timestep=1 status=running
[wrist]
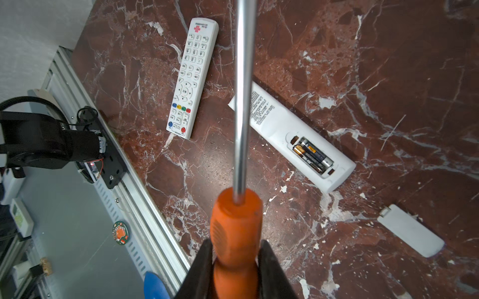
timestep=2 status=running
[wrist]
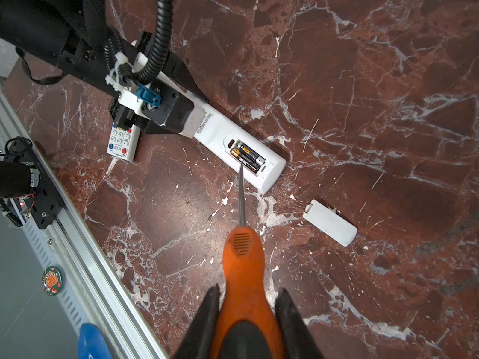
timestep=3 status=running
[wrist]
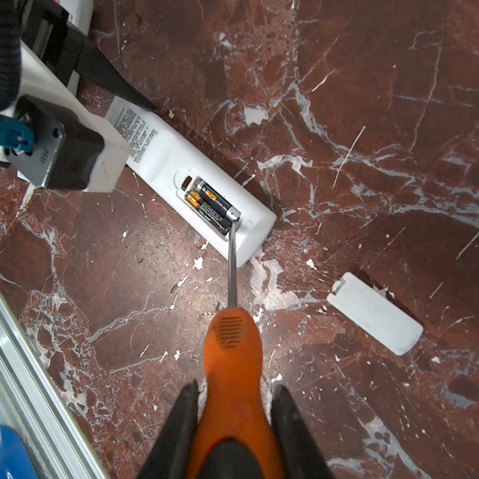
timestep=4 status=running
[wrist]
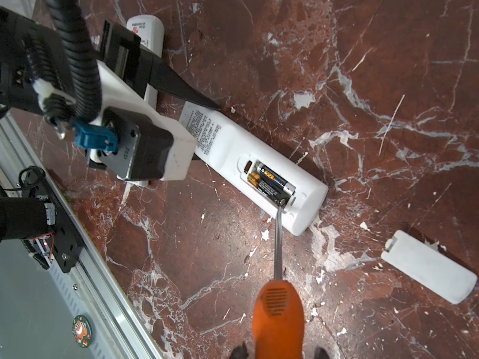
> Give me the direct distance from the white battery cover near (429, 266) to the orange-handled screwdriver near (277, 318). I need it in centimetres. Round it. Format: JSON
{"answer_cm": 15}
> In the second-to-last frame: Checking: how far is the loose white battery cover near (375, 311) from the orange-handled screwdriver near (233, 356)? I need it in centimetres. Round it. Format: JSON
{"answer_cm": 14}
